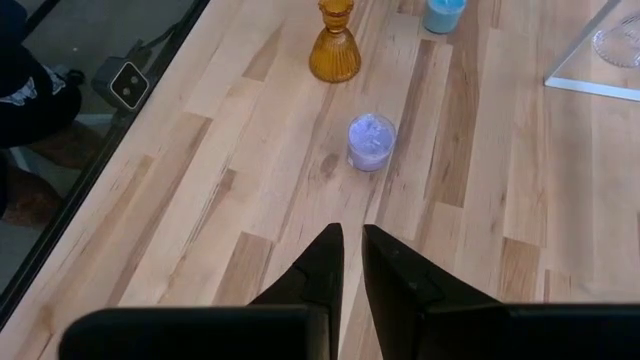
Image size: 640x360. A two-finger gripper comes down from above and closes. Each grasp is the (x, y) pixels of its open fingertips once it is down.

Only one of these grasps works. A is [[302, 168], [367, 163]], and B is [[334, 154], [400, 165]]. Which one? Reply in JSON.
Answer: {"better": "B", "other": "finger_hits_object"}

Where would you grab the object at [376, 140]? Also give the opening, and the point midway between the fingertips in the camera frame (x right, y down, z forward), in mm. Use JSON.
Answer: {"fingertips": [[338, 141], [400, 154]], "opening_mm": 72, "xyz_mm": [49, -38, 371]}

